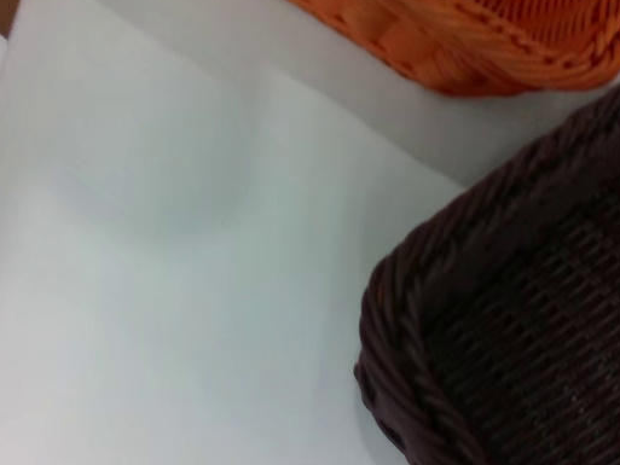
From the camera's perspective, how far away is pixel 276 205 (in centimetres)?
32.0

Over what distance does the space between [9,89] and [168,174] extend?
0.074 m

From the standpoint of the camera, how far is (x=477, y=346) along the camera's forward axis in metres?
0.312

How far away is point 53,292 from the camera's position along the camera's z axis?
28.7 centimetres

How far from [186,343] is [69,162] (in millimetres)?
89

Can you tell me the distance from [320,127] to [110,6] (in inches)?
4.25

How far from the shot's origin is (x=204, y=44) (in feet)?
1.086

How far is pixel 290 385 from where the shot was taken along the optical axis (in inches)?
11.87

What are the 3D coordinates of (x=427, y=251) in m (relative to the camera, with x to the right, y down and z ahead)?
(0.036, 0.006, 0.224)

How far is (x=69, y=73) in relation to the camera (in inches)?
12.26

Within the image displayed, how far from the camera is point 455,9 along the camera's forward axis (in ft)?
0.840

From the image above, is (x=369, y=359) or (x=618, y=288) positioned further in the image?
(x=618, y=288)

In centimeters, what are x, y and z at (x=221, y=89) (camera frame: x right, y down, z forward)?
(-4.0, -6.4, 32.7)

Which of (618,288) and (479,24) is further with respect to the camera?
(618,288)

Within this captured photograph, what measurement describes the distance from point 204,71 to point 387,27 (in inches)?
3.29

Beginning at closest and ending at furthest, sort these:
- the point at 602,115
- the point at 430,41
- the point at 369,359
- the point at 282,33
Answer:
1. the point at 369,359
2. the point at 602,115
3. the point at 430,41
4. the point at 282,33

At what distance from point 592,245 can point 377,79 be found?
0.125 meters

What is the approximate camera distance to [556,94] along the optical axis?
374 mm

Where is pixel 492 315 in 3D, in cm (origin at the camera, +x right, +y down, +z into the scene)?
(7.8, 3.6, 31.7)

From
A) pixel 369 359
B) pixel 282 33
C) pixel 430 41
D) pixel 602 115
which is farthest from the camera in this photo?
pixel 282 33

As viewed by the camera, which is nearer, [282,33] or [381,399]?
[381,399]

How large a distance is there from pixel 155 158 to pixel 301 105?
0.237ft

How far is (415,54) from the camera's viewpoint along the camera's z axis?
12.60 inches
